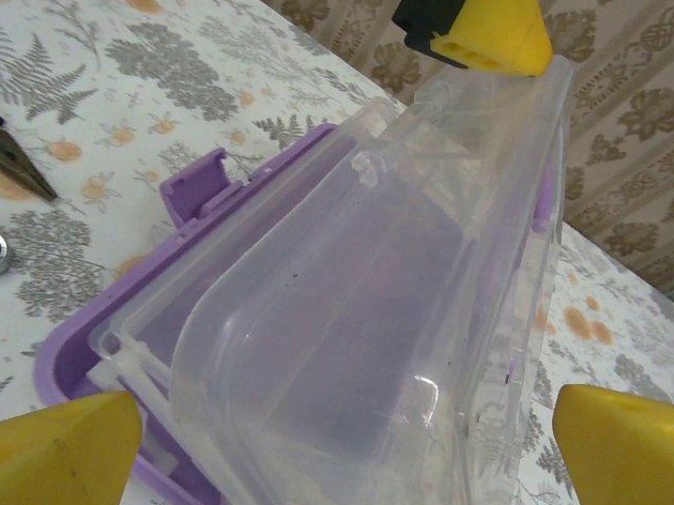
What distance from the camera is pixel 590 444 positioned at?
0.082 m

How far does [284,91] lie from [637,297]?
1.769 ft

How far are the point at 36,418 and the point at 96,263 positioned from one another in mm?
214

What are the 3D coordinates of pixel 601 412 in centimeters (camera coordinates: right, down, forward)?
(5.0, 3.0, 7.8)

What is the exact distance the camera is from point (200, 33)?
0.431 meters

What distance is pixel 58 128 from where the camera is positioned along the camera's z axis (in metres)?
0.303

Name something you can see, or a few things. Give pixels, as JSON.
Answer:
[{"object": "clear lid", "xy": [425, 262]}]

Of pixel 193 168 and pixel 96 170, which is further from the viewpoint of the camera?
pixel 96 170

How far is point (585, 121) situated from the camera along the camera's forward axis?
1.684 feet

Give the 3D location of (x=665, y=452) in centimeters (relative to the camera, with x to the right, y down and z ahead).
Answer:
(5.1, 3.1, 6.3)

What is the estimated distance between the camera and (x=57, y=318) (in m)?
0.241

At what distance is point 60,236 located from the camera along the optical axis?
0.265 m

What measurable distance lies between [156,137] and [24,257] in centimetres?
13.7

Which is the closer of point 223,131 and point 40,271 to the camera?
point 40,271

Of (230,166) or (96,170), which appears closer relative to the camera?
(96,170)

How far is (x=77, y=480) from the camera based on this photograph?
0.074 meters

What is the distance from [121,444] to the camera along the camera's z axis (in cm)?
8.8

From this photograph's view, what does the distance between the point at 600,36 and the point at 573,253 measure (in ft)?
0.850
